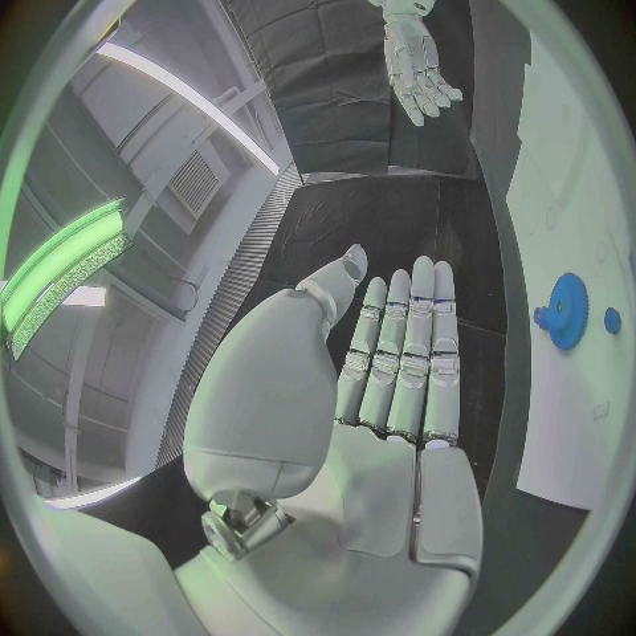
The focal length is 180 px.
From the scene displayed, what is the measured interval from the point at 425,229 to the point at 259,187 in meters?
1.531

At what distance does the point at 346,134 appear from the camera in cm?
92.2

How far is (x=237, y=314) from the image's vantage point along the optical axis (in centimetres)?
101.7

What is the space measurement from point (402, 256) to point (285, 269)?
620 millimetres

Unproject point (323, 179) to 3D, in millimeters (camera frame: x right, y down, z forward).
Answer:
(25, -863, 1240)

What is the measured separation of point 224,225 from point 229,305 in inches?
28.88

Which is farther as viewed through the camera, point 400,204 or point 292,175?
point 292,175

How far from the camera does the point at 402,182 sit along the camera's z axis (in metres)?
0.934

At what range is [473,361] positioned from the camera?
0.510 meters

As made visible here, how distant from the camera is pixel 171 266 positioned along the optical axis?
4.135 feet

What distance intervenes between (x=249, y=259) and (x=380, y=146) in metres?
1.053

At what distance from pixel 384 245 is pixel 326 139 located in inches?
29.89

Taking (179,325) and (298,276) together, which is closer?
(298,276)

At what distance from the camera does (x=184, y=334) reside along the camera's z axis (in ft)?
3.573

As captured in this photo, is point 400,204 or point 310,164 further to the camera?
point 310,164

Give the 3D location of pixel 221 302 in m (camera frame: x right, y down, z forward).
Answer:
(-0.669, -0.089, 1.118)

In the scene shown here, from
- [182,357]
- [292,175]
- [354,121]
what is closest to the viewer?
[354,121]

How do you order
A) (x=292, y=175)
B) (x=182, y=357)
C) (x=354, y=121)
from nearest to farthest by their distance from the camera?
(x=354, y=121) < (x=182, y=357) < (x=292, y=175)

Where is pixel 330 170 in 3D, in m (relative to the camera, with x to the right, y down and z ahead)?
(0.073, -0.891, 1.179)

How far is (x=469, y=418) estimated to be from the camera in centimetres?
44.9

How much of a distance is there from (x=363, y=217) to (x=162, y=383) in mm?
1643

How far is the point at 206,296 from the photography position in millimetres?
1157

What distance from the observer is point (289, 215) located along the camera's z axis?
121.1 centimetres
